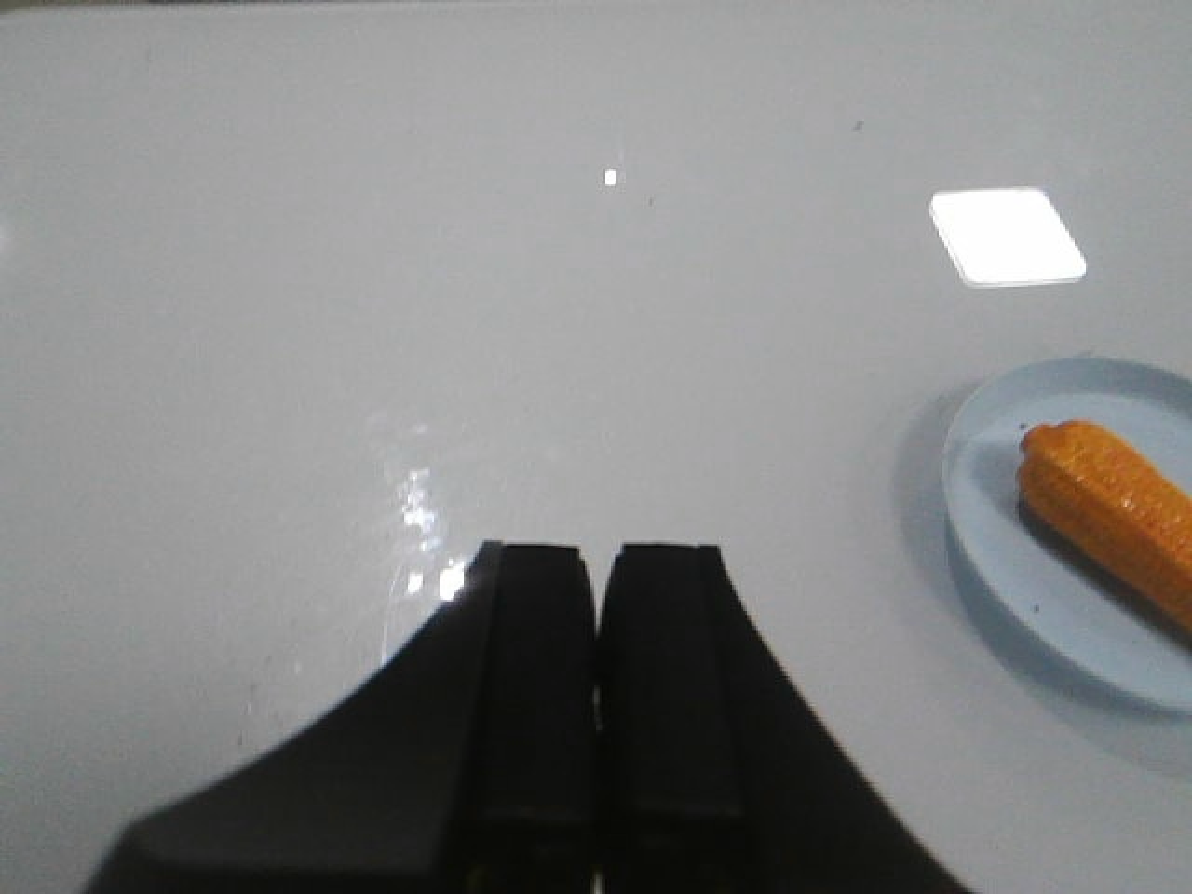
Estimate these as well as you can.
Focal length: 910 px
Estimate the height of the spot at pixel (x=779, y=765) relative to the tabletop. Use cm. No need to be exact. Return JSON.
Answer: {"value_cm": 28}
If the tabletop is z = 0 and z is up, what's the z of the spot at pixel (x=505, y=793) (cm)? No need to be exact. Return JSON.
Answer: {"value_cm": 28}
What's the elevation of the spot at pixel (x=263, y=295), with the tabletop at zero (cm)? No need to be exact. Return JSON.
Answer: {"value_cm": 0}
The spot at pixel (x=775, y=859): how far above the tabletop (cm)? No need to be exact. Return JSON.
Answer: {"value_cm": 29}
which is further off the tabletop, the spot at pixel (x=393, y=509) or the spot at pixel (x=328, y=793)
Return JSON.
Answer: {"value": "spot at pixel (x=328, y=793)"}
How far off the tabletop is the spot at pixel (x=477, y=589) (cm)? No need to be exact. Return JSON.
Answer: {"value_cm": 27}
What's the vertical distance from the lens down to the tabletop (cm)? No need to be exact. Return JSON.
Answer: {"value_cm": 36}
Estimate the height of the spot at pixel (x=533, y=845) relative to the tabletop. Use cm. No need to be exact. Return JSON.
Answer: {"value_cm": 28}
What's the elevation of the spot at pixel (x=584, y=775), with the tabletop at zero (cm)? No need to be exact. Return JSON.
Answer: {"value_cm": 28}
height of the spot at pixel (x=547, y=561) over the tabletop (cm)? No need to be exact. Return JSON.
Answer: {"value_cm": 26}
